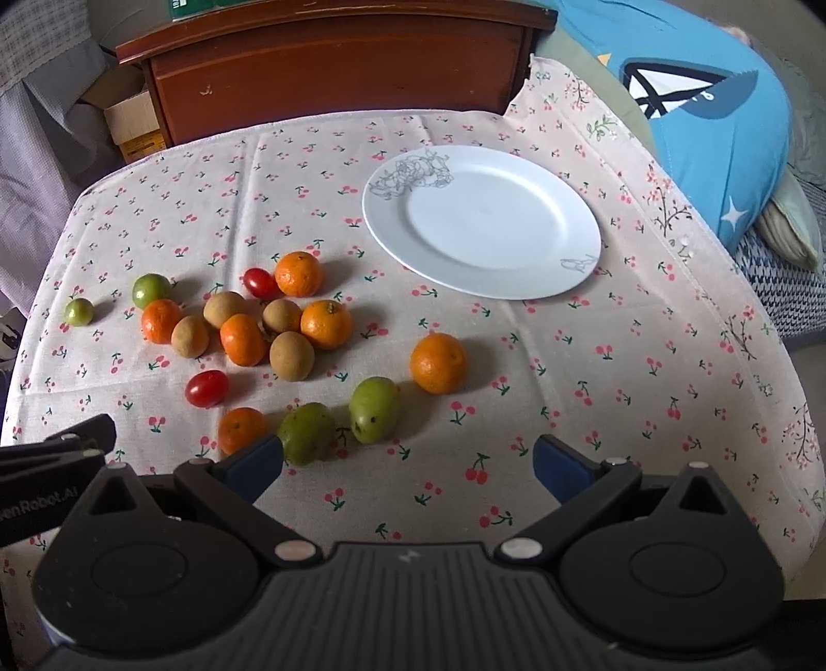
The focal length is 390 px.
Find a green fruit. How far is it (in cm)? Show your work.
Pixel: (377, 401)
Opposite edges: (372, 377), (378, 440)
Size in pixels = √((378 - 372)² + (440 - 377)²) = 63 px
True size ≈ 3.5 cm
Distance = focal length × true size / size in pixels = 390 × 3.5 / 63 = 21.7 cm
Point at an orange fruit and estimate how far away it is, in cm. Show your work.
Pixel: (437, 357)
Opposite edges: (438, 333), (438, 394)
Size in pixels = 394 - 333 = 61 px
True size ≈ 3.5 cm
Distance = focal length × true size / size in pixels = 390 × 3.5 / 61 = 22.4 cm
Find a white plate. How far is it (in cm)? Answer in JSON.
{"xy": [483, 222], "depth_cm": 31.0}
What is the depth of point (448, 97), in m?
0.406
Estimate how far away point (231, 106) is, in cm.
35.2
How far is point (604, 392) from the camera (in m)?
0.233
